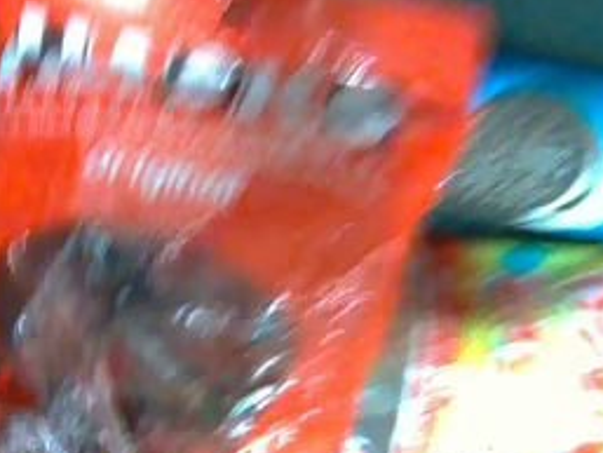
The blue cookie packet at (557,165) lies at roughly 19.7 centimetres from the camera.
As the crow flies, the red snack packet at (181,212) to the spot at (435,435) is 8.0 centimetres.
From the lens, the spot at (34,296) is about 13.8 centimetres away.
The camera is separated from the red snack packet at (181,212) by 14.8 centimetres.
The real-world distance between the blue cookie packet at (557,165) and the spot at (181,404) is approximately 11.5 centimetres.
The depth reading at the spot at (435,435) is 17.8 centimetres.
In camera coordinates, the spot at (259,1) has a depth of 16.7 centimetres.
